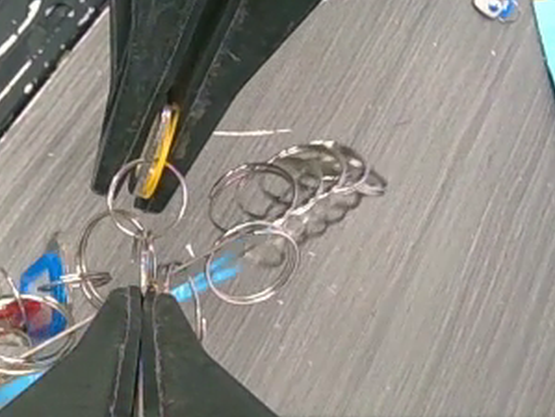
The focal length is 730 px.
Nearer to camera: the point at x=97, y=80, or the point at x=546, y=6? Answer: It looks like the point at x=97, y=80 is nearer.
Nearer to camera: the point at x=509, y=390, or the point at x=62, y=201? Answer: It looks like the point at x=62, y=201 is nearer.
Nearer to camera: the point at x=531, y=414, or the point at x=30, y=160? Answer: It looks like the point at x=30, y=160 is nearer.
At what distance from the camera does the point at x=216, y=71 appear? (Unit: centimetres) Answer: About 14.7 cm from the camera.
